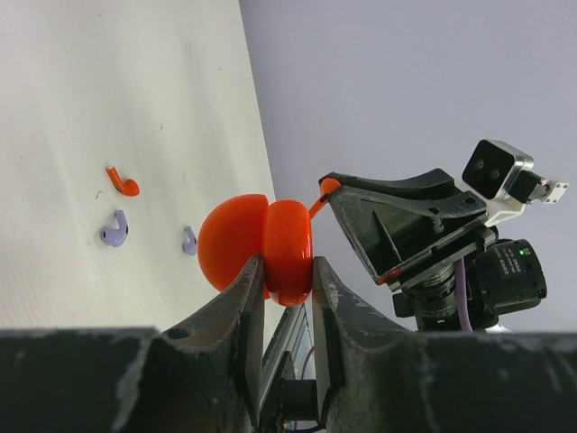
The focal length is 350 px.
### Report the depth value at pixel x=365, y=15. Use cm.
71.3 cm.

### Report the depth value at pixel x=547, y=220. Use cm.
73.8 cm.

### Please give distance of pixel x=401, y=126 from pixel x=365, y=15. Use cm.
23.7 cm.

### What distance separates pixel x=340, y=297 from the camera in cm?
9.8 cm.

